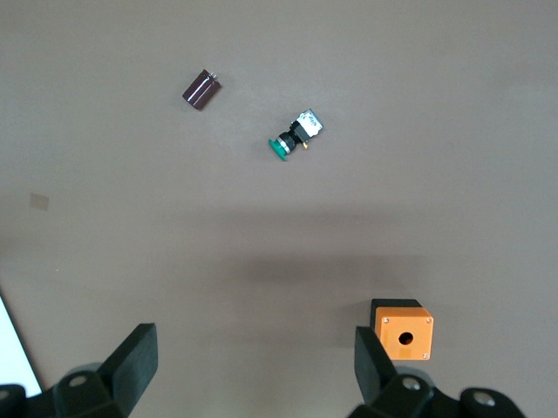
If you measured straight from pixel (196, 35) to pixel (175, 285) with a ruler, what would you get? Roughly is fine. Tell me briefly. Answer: The distance from pixel (196, 35) to pixel (175, 285) is 0.39 m.
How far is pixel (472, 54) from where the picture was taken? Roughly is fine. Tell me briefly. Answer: Pixel (472, 54) appears at a camera distance of 0.49 m.
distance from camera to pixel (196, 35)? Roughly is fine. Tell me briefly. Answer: From the lens, pixel (196, 35) is about 0.49 m away.
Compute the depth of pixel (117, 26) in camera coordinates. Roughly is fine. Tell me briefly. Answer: The camera depth at pixel (117, 26) is 0.49 m.
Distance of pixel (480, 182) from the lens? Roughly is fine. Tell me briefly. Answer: Pixel (480, 182) lies at roughly 0.52 m from the camera.
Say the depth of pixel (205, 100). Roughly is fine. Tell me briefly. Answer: The range from the camera to pixel (205, 100) is 0.50 m.
